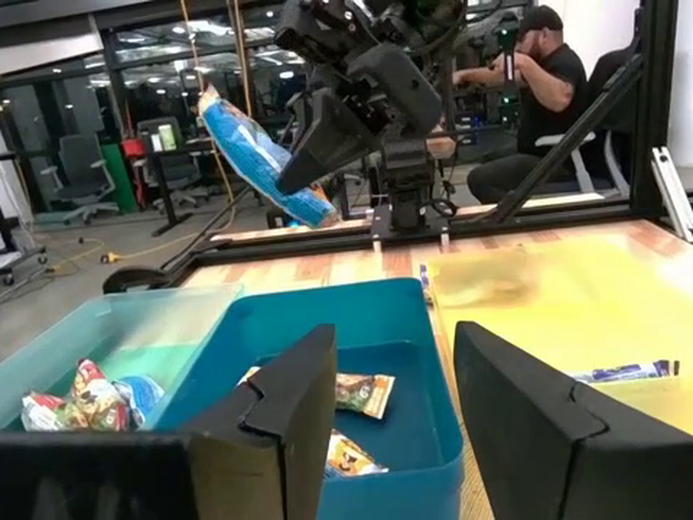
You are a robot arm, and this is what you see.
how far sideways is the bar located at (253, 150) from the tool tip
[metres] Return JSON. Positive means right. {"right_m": -0.085}
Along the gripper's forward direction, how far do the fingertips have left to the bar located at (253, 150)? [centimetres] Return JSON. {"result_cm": 24.8}
